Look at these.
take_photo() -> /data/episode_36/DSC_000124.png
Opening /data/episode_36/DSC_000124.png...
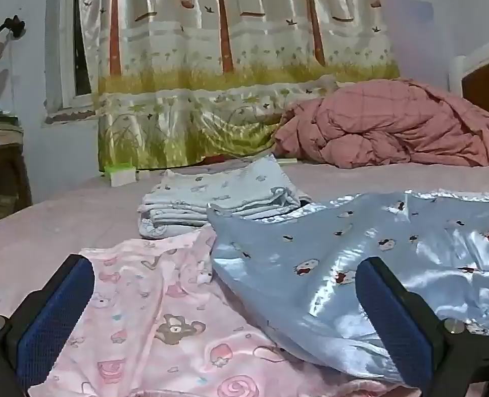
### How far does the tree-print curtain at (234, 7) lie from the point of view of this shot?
122.3 cm

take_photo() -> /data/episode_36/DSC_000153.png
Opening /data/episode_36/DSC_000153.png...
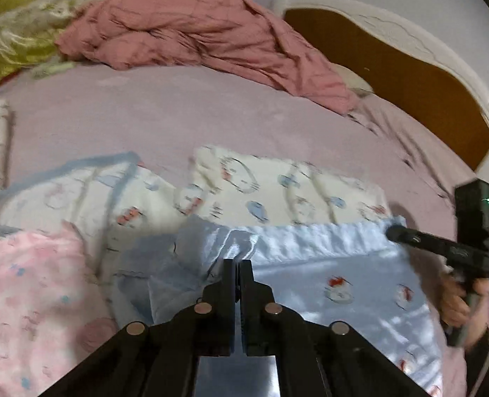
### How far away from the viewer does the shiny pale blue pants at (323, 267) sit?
18.2 cm

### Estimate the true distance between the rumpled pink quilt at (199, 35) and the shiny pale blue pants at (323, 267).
67.4 cm

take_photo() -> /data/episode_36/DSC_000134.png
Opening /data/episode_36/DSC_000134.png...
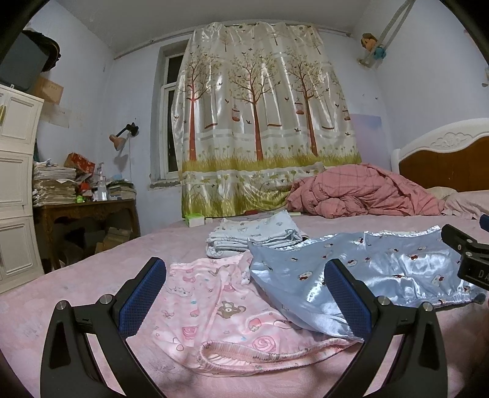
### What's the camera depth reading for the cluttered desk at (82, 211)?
83.2 cm

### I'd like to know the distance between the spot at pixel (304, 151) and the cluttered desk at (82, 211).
155.3 cm

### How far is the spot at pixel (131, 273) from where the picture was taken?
39.1 cm

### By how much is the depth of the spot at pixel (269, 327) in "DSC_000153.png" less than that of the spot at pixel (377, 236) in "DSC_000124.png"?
30.7 cm

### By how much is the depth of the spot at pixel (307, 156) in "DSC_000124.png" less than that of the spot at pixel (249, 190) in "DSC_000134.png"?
24.3 cm

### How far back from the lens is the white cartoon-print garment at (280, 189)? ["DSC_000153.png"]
24.2 cm

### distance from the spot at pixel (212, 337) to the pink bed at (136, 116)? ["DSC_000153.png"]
31.7 cm

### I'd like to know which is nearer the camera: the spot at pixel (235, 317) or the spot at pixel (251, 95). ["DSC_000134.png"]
the spot at pixel (235, 317)

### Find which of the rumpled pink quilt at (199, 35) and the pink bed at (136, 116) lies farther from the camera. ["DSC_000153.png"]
the rumpled pink quilt

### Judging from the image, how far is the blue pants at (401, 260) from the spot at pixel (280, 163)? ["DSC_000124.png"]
90.3 cm

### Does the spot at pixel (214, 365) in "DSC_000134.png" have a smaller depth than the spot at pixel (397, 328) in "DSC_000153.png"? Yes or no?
yes

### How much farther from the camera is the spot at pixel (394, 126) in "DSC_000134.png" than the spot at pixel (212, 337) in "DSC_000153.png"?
119.9 cm

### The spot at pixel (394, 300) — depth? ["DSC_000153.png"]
16.8 cm

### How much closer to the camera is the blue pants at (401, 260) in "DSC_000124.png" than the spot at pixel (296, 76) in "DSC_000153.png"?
26.5 cm

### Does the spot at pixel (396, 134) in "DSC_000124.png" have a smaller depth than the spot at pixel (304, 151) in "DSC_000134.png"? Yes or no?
yes

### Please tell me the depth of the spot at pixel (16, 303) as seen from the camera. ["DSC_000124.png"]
27.9 cm

